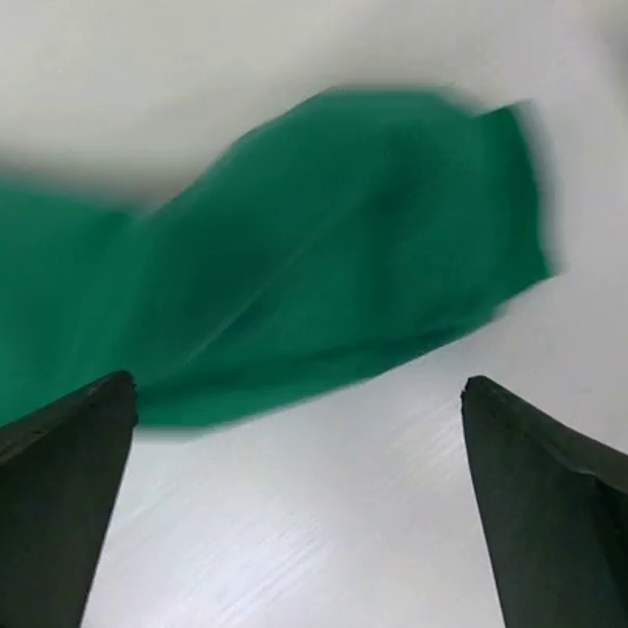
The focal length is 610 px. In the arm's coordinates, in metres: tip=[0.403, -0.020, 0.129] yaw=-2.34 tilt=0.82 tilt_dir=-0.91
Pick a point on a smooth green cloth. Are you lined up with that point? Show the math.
Smooth green cloth: pixel (362, 230)
Going straight down, the gripper lands at: (270, 341)
Error right in the picture ≈ 0.037 m
Error up in the picture ≈ 0.045 m
Picture right, in the arm's axes = (cos(yaw), sin(yaw)) = (cos(-2.34), sin(-2.34)) = (-0.696, -0.718)
Picture up, in the arm's axes = (-sin(yaw), cos(yaw)) = (0.718, -0.696)
Move = error right * picture right + error up * picture up = 0.037 * (-0.696, -0.718) + 0.045 * (0.718, -0.696) = (0.007, -0.058) m
New position = tip + move = (0.403, -0.020) + (0.007, -0.058) = (0.410, -0.078) m
Distance to move = sqrt(0.007^2 + (-0.058)^2) = 0.058 m
Lined up (within 0.02 m)? 0.058 >= 0.02, so no
